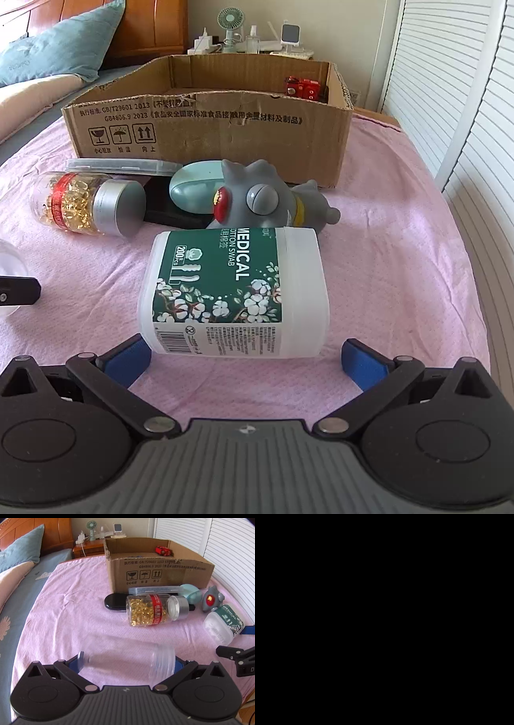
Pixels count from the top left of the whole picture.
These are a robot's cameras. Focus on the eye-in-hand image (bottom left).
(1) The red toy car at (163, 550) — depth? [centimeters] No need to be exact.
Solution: The depth is 35 centimeters.
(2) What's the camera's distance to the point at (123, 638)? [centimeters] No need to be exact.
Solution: It's roughly 17 centimeters from the lens.
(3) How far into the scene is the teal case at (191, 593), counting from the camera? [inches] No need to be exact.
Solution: Roughly 8 inches.
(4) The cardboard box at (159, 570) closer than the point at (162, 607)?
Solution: No.
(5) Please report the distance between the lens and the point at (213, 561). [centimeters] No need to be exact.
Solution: Depth: 44 centimeters.
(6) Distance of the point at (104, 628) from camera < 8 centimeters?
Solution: No.
